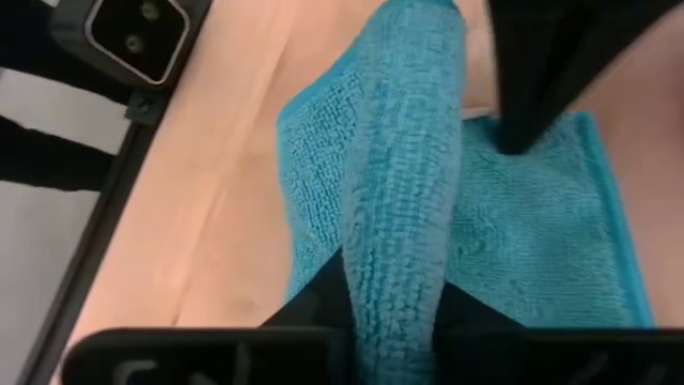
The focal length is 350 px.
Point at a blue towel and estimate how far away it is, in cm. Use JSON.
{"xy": [438, 210], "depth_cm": 7.2}
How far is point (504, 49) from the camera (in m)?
0.10
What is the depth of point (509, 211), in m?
0.12
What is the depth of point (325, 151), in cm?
12.4
